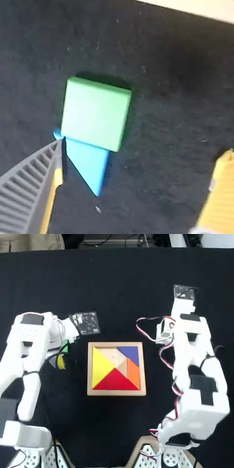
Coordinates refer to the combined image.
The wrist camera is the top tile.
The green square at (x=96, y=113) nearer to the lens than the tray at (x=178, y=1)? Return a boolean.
False
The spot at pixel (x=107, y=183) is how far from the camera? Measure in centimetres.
Roughly 18 centimetres from the viewpoint.
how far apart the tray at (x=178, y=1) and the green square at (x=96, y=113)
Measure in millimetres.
Looks like 70 millimetres.
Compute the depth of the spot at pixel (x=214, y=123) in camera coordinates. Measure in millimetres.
Estimated at 154 millimetres.
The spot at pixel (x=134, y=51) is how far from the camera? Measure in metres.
Maybe 0.15 metres.
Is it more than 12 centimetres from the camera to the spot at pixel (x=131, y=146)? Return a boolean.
True
